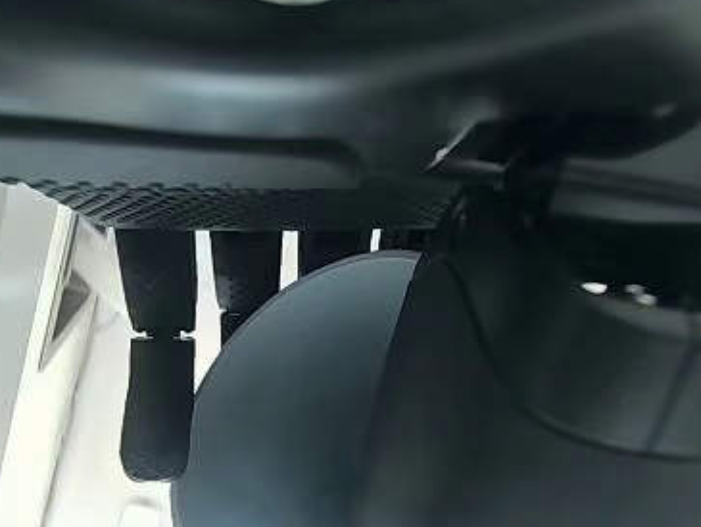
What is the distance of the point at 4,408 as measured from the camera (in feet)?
1.472

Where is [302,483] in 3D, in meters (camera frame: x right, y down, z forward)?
(-0.010, 0.048, 0.122)

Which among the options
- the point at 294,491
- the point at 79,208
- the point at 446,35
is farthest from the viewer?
the point at 294,491

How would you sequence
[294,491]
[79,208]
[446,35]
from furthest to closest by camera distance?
[294,491]
[79,208]
[446,35]

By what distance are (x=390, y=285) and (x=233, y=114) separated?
73 millimetres

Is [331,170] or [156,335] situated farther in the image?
[156,335]

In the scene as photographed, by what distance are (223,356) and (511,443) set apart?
76 mm

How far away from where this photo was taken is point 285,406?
4.85 inches

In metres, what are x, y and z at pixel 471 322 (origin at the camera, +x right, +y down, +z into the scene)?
(0.013, 0.007, 0.065)

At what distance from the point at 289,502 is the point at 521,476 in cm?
7.3

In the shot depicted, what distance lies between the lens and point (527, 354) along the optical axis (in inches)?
2.39

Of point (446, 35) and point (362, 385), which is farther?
point (362, 385)

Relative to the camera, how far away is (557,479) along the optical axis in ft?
0.206

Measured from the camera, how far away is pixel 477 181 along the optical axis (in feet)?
0.236

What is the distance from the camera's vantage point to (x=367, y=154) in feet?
0.211

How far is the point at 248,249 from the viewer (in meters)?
0.149

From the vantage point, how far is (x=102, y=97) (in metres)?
0.053

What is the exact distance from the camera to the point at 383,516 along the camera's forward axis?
77mm

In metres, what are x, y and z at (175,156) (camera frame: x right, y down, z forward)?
(-0.019, -0.011, 0.062)

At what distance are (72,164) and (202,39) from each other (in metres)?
0.025

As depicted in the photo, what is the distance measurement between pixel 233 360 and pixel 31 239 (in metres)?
0.392

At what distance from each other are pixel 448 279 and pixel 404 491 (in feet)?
0.091

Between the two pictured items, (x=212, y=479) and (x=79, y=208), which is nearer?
(x=79, y=208)
